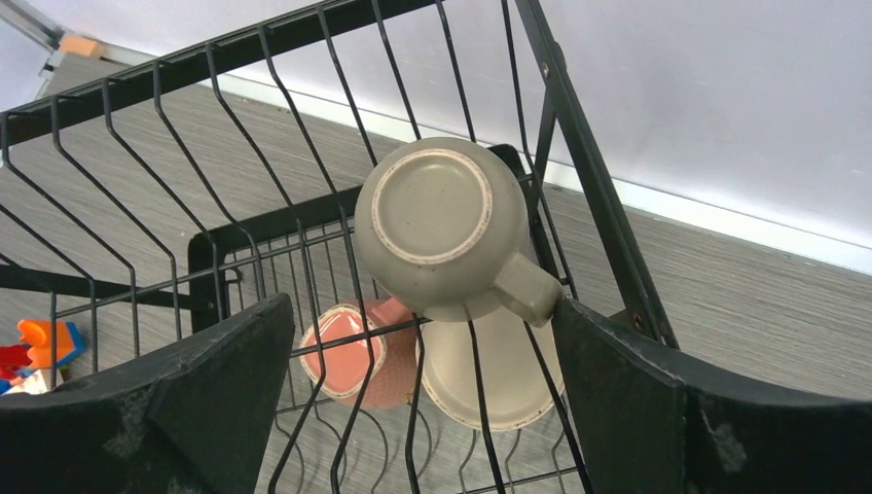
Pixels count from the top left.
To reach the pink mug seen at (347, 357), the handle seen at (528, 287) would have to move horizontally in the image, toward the left.
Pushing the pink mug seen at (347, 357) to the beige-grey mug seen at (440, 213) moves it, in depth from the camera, closer
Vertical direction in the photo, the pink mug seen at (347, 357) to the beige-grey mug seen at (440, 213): up.
